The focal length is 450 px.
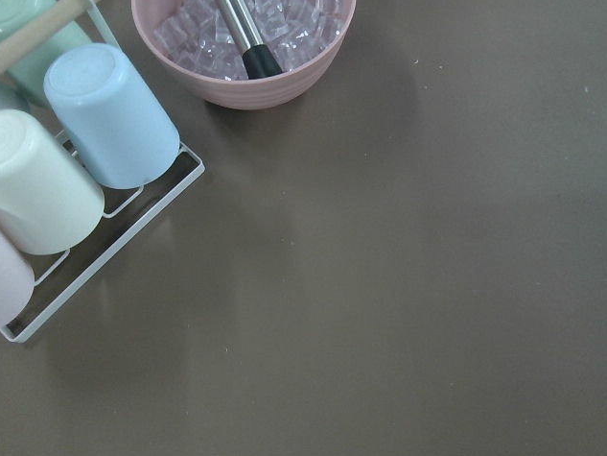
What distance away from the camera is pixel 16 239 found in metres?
0.31

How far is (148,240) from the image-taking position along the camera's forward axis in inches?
16.52

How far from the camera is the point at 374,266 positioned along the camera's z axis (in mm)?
412

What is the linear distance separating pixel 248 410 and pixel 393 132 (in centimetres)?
29.9

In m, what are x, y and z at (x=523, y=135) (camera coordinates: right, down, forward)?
(0.226, -0.095, 0.459)

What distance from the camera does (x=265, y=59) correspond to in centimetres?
38.5

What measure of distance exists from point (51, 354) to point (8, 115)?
0.21 metres

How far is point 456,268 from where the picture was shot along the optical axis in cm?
41.2

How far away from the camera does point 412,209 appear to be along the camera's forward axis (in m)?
0.43

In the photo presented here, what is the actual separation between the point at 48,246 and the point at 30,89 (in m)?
0.13

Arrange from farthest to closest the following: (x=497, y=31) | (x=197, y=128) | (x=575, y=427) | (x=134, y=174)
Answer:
(x=497, y=31), (x=197, y=128), (x=575, y=427), (x=134, y=174)

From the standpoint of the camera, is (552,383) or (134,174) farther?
(552,383)

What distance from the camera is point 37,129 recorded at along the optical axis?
28.3cm

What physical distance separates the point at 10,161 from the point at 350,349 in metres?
0.29

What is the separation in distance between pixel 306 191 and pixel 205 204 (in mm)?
98

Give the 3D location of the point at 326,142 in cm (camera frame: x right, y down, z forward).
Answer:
(2.3, -8.7, 45.5)

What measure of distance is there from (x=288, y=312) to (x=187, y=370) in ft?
0.32

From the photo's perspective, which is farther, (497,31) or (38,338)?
(497,31)

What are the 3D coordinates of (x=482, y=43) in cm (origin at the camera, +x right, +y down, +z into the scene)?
(20.0, -20.5, 49.8)

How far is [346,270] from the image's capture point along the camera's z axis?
411mm

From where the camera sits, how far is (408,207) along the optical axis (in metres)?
0.43

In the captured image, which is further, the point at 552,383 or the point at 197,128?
the point at 197,128

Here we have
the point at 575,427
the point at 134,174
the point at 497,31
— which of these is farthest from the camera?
the point at 497,31
